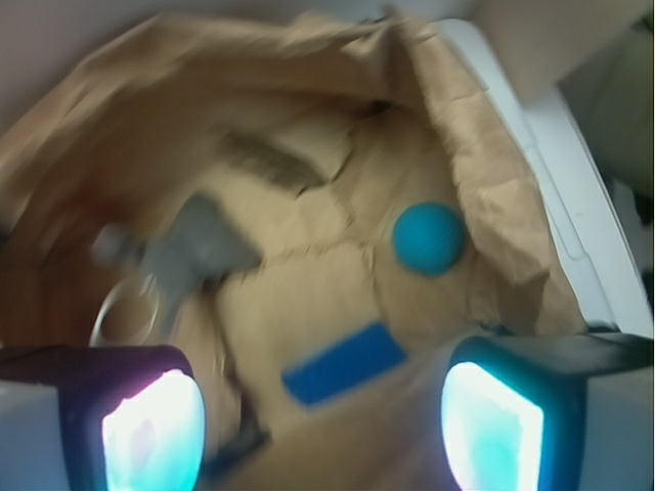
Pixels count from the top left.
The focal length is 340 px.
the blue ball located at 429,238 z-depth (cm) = 19.4
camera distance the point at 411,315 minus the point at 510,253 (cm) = 9.2
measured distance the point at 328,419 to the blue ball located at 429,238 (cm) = 12.7
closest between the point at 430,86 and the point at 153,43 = point at 430,86
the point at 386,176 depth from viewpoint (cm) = 22.0
